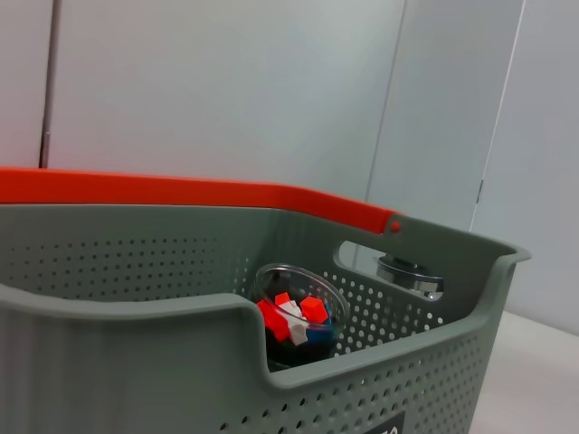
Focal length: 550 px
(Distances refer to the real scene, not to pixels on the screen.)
distance from the spot at (348,192) to the spot at (461,141) is roughly 296 millimeters
As far as I can tell, the spot at (512,139) is 940 millimeters from the camera.
The spot at (164,273) sits 469 millimeters from the camera.
Looking at the spot at (515,80) and the spot at (281,92), the one further back is the spot at (515,80).
The segment joining the spot at (515,80) and the spot at (572,287) has a length of 352 millimeters.
